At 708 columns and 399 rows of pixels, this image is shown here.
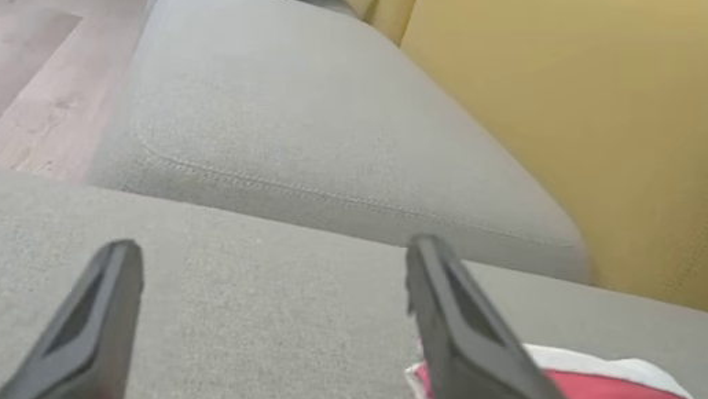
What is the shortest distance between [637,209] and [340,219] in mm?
360

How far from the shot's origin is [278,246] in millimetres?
464

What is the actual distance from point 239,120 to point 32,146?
2.454 ft

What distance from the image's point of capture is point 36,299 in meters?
0.321

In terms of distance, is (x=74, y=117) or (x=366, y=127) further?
(x=74, y=117)

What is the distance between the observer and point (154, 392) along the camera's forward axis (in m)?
0.291

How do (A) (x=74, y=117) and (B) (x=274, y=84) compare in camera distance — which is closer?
(B) (x=274, y=84)

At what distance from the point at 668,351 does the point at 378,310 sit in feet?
0.732

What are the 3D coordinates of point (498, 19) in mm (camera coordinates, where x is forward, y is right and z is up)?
(1254, 257, 325)

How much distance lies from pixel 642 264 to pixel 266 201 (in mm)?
436

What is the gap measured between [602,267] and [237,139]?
46.4 centimetres

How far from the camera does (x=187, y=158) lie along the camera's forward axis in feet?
2.130

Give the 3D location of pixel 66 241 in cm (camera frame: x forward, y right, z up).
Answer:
(38.0, -17.0, -2.5)

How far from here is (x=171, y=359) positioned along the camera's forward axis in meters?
0.314

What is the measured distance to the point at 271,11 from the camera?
1311 millimetres

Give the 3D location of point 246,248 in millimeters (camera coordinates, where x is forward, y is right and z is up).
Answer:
(448, -73, -33)

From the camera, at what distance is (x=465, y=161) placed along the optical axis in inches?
33.00

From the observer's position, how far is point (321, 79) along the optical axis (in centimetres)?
94.2

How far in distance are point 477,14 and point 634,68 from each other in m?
0.525

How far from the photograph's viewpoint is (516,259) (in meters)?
0.751
